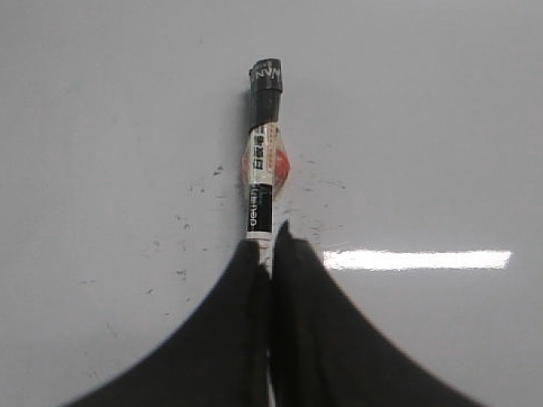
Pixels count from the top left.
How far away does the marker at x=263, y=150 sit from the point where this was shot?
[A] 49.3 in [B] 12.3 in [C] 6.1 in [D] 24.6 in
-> B
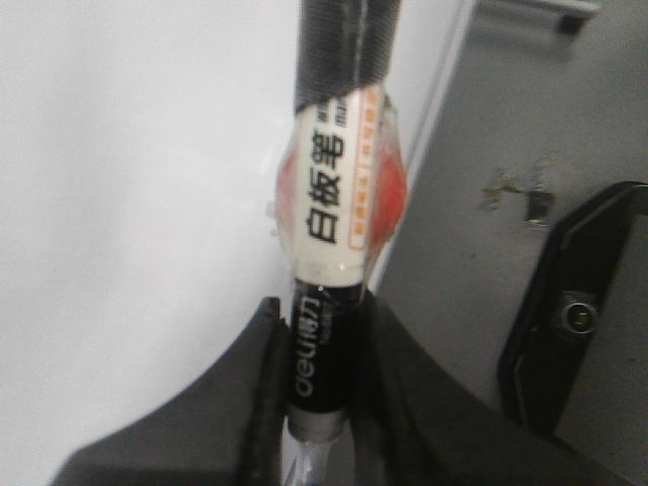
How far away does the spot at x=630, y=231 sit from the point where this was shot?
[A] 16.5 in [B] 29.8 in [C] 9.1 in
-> B
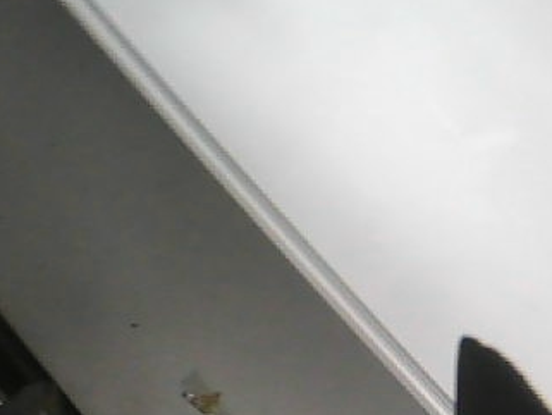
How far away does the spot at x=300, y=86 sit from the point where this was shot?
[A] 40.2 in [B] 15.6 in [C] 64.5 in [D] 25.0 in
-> B
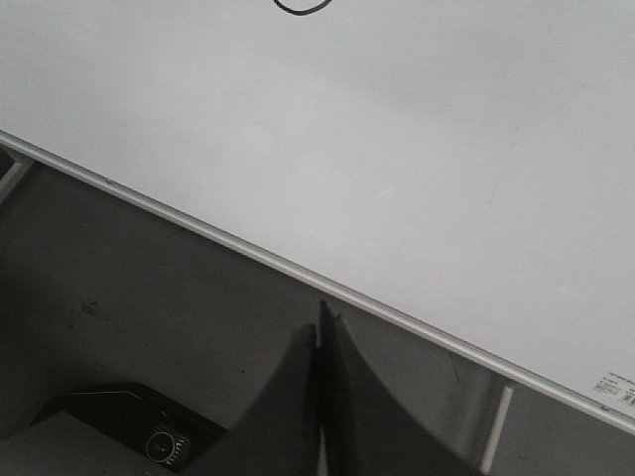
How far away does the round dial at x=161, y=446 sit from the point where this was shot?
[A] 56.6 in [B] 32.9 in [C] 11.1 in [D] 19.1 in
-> B
